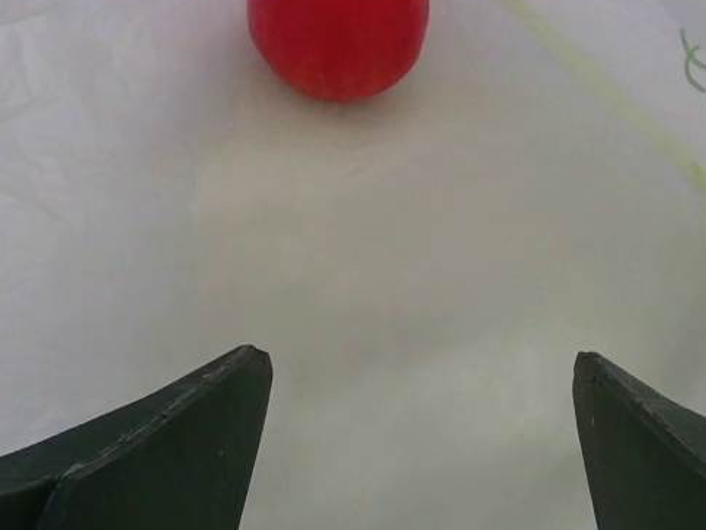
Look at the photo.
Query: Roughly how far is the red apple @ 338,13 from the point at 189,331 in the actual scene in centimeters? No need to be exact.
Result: 14 cm
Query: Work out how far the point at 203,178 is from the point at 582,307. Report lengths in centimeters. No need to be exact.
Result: 18 cm
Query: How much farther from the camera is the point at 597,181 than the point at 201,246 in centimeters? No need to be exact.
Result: 6 cm
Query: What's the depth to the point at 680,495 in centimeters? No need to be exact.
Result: 8 cm
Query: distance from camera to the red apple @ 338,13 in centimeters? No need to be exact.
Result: 25 cm
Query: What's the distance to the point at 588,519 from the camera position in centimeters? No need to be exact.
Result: 25 cm
